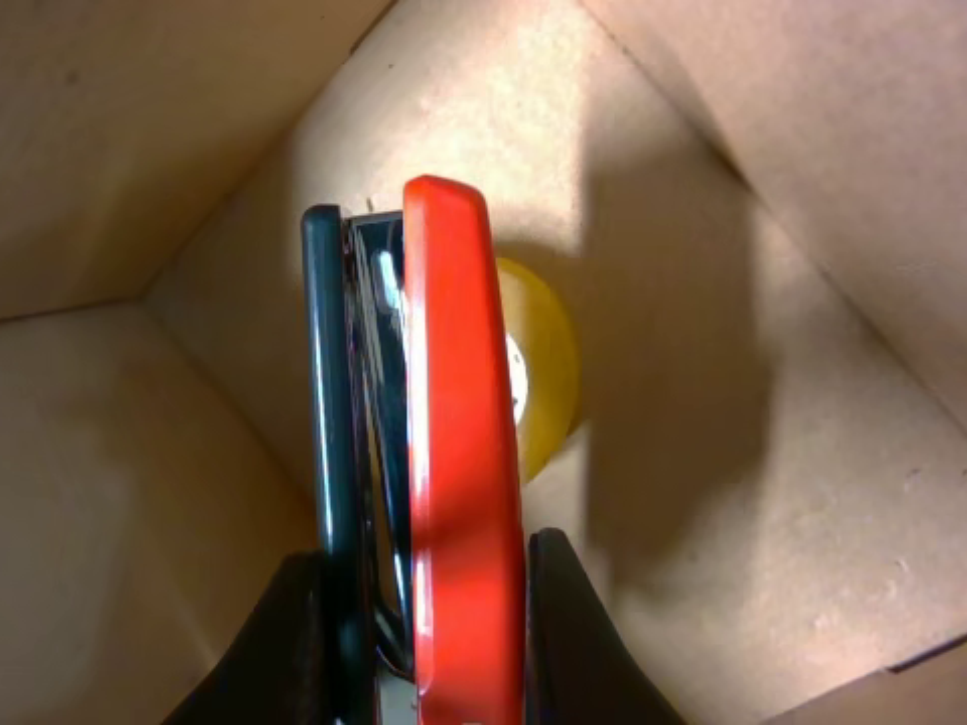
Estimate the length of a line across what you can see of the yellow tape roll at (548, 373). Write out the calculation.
True size ≈ 4.1 cm
Opposite edges: (533, 271), (554, 455)
Apparent size = sqrt((554 - 533)^2 + (455 - 271)^2) = 185 px
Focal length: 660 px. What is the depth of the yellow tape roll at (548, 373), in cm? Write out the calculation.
Depth = focal length * true size / apparent size = 660 * 4.1 / 185 = 14.6 cm
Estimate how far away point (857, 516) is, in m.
0.14
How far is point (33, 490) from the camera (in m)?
0.12
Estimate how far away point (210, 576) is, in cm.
14.2
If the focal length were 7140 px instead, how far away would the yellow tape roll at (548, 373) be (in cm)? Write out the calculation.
Depth = focal length * true size / apparent size = 7140 * 4.1 / 185 = 158.2 cm
